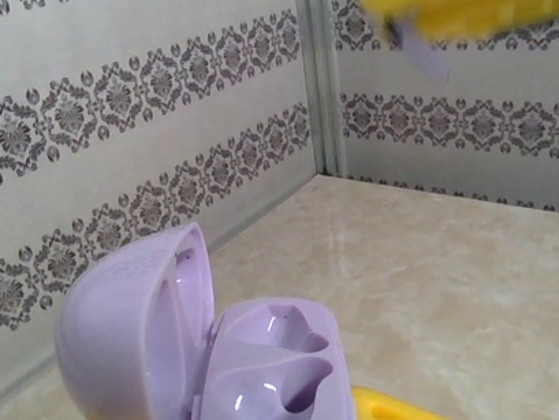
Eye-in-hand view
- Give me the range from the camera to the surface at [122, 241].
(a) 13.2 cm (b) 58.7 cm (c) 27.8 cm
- (b) 58.7 cm
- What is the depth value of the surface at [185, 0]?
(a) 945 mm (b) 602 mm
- (b) 602 mm
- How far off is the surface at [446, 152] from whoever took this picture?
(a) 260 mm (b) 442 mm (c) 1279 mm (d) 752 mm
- (d) 752 mm
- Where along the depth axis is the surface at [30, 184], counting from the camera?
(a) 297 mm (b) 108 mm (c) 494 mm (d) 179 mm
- (c) 494 mm
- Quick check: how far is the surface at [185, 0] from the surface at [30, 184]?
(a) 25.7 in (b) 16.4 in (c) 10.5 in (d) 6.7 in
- (c) 10.5 in
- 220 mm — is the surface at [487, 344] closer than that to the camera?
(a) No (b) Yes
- (a) No
